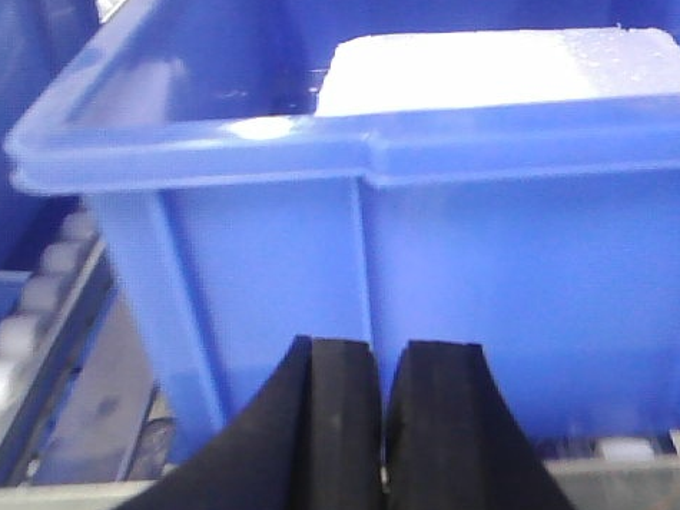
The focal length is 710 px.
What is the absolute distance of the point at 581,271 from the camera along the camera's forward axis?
0.260 meters

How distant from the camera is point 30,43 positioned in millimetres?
498

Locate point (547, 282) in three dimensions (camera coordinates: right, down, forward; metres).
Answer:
(0.078, 0.010, 0.263)

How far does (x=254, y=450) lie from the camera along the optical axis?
0.086 metres

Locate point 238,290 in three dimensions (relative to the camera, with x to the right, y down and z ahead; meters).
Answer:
(-0.038, 0.013, 0.268)

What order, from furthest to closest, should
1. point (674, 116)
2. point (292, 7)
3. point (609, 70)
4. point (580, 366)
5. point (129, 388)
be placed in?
point (292, 7), point (609, 70), point (129, 388), point (580, 366), point (674, 116)

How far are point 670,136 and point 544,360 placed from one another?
0.114 metres

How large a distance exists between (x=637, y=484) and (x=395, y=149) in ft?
0.647

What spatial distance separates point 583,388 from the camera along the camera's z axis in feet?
0.975

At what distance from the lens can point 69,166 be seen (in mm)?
221

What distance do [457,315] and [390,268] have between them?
0.119 ft

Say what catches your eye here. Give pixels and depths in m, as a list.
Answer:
- blue crate (526, 267): 0.258 m
- white foam block (510, 66): 0.479 m

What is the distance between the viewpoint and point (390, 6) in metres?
0.641

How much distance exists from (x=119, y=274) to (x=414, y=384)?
0.630ft

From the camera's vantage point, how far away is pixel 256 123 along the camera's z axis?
0.725 feet

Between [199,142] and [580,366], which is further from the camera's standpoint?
[580,366]

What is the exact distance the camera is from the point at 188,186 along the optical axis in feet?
0.731

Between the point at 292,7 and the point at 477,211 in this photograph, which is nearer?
the point at 477,211
